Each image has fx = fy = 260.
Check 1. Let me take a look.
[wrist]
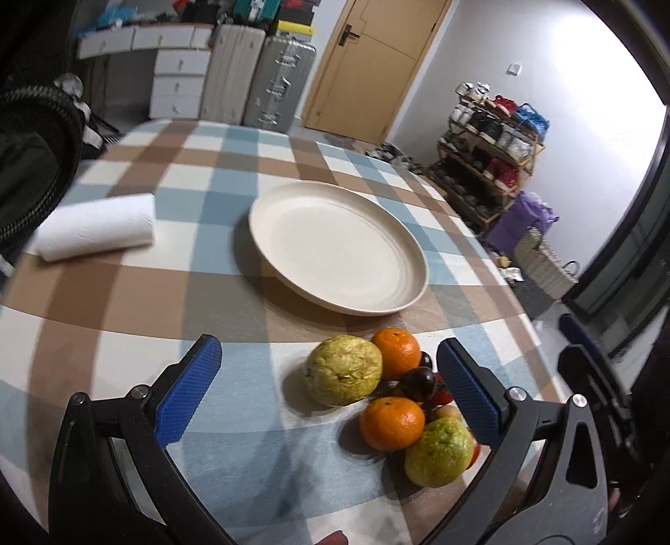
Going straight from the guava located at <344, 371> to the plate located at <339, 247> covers 18.8 cm.
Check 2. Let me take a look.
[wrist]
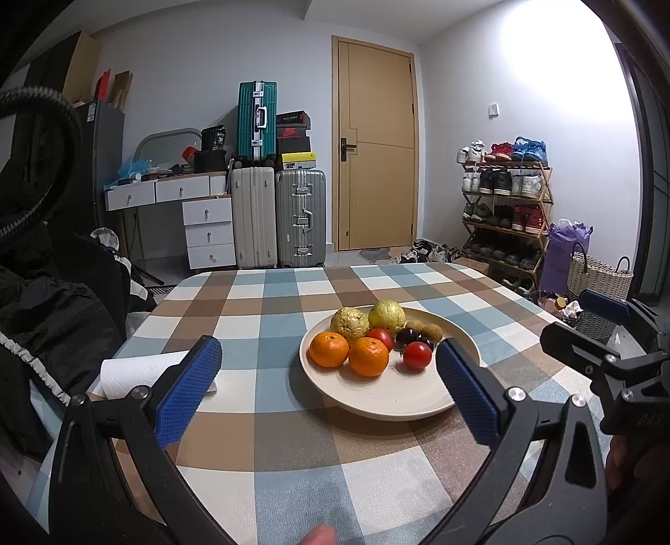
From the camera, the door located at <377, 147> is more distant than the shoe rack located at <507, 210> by 121.6 cm.
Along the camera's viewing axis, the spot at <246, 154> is 188.2 cm out.
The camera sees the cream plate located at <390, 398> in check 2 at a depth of 25.2 cm.
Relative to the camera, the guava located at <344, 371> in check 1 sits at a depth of 16.8 cm.
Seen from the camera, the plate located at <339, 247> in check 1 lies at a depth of 33.0 cm.
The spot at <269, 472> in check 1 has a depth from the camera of 13.4 cm.
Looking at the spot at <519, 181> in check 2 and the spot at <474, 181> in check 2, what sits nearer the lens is the spot at <519, 181> in check 2.
